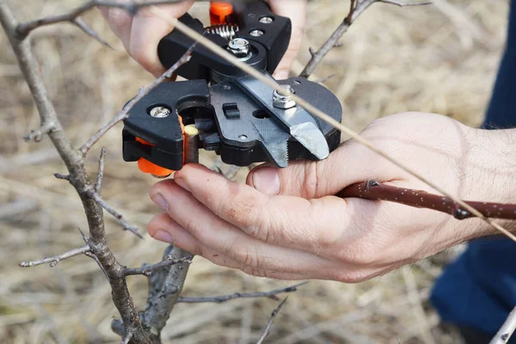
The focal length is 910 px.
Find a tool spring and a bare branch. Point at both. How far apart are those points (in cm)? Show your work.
Tool spring: at (224, 30), depth ≈ 52.8 cm
Bare branch: at (239, 296), depth ≈ 50.7 cm
Gap in the image plane ≈ 15.1 cm
Depth gap = 52.8 − 50.7 = 2.1 cm
Total distance = √(gap in the image plane² + depth gap²) = √(15.1² + 2.1²) = 15.2 cm
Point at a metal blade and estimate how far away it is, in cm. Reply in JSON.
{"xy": [288, 117], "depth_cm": 45.6}
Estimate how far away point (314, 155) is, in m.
0.450
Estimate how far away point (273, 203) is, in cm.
44.9
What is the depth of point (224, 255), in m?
0.477
